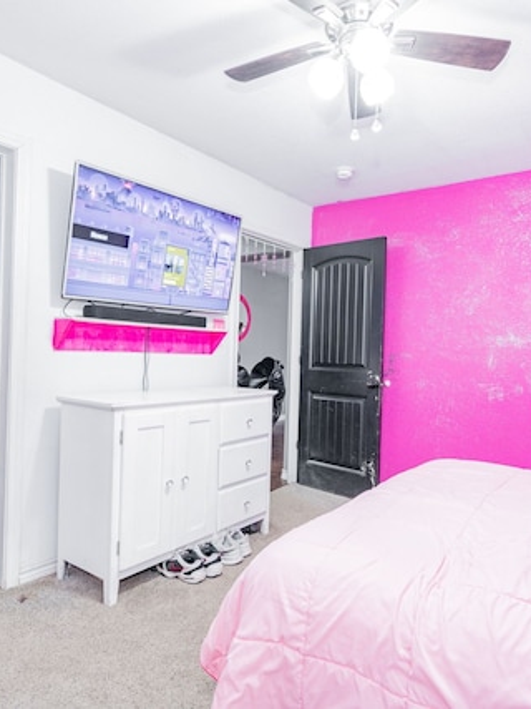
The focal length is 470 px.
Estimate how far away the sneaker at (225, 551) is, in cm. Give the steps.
Opposite edges: (220, 532), (235, 565)
Physical span across the view ≈ 19.2 cm
Apparent span = √((235 − 220)² + (565 − 532)²) = 36 px
Depth = focal length × physical span / apparent span = 470 × 19.2 / 36 = 250.7 cm
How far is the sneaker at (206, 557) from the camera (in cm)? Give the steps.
Opposite edges: (203, 543), (218, 576)
Physical span across the view ≈ 18.8 cm
Apparent span = √((218 − 203)² + (576 − 543)²) = 36 px
Depth = focal length × physical span / apparent span = 470 × 18.8 / 36 = 245.4 cm
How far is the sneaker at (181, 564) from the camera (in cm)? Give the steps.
Opposite edges: (155, 568), (206, 568)
Physical span across the view ≈ 25.2 cm
Apparent span = 206 − 155 = 51 px
Depth = focal length × physical span / apparent span = 470 × 25.2 / 51 = 232.2 cm
